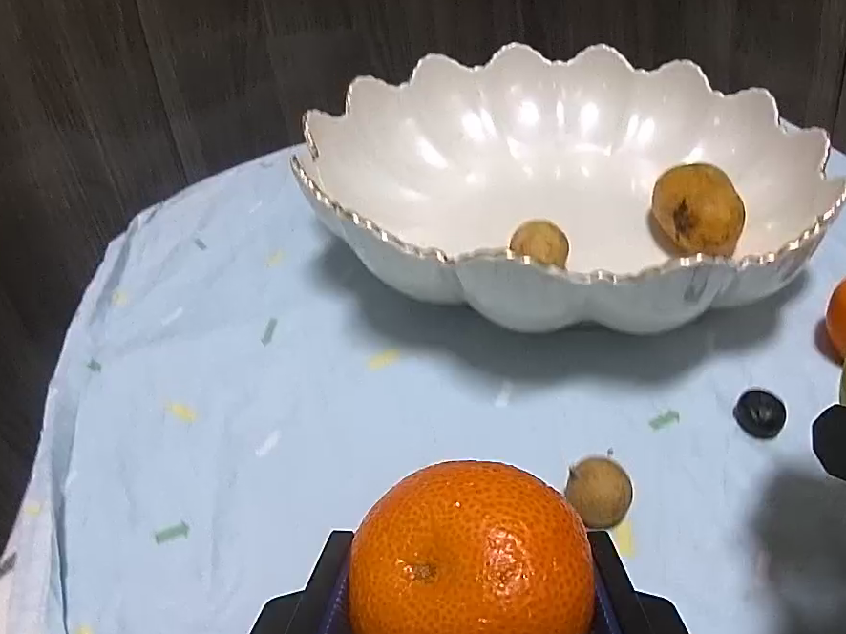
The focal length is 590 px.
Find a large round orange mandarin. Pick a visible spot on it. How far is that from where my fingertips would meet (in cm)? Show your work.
Where the fingertips would meet: at (466, 548), depth ≈ 13.1 cm
Large round orange mandarin: at (472, 593), depth ≈ 8.7 cm
Forward = object depth − fingertip depth = 8.7 − 13.1 = -4.4 cm
Right of the fingertips ≈ 0.1 cm
Down from the fingertips ≈ -0.4 cm
Straight-line distance = √(forward² + right² + down²) = √((-4.4)² + 0.1² + (-0.4)²) = 4.4 cm
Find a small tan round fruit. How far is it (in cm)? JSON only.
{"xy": [694, 201], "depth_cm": 25.7}
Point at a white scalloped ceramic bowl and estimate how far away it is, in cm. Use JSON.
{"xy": [429, 171], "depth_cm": 34.2}
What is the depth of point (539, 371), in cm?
24.1
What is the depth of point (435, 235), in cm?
30.4
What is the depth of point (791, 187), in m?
0.27
